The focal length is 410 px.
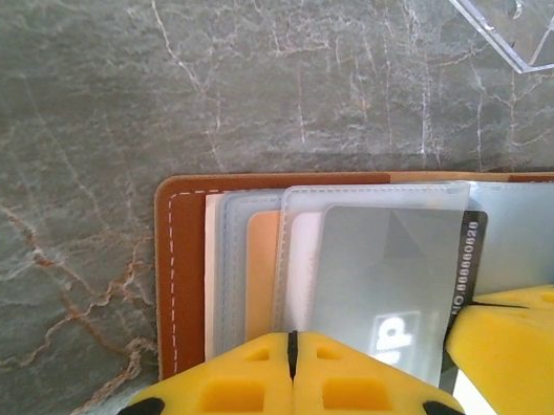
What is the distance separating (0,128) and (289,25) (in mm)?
58

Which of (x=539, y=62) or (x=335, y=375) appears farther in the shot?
(x=539, y=62)

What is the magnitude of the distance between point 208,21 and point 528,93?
101mm

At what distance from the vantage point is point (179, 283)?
0.088 m

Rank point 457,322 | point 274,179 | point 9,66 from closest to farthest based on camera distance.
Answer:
point 9,66, point 274,179, point 457,322

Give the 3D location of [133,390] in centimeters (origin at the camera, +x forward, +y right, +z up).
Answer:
(9.3, -3.2, -4.1)

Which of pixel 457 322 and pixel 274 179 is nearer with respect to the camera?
pixel 274 179

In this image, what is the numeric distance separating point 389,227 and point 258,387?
5.0 centimetres

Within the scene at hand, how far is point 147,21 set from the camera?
7.5 cm

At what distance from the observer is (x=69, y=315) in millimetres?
83

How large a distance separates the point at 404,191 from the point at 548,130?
0.070 meters

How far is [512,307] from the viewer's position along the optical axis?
11.3 cm

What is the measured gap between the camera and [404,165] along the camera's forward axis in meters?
0.110

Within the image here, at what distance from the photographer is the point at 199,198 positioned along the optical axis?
85mm

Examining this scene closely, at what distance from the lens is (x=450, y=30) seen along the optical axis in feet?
0.344

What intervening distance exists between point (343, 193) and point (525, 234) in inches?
2.81

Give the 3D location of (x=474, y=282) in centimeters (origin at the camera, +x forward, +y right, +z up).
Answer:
(11.7, 5.7, -2.2)

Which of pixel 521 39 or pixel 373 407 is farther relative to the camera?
pixel 521 39

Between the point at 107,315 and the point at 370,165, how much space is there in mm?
70

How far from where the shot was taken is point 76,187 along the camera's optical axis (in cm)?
7.7

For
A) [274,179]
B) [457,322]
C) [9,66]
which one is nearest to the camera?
[9,66]

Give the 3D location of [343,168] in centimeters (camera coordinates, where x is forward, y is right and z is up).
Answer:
(10.2, 1.7, 1.0)

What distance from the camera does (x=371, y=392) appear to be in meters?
0.070
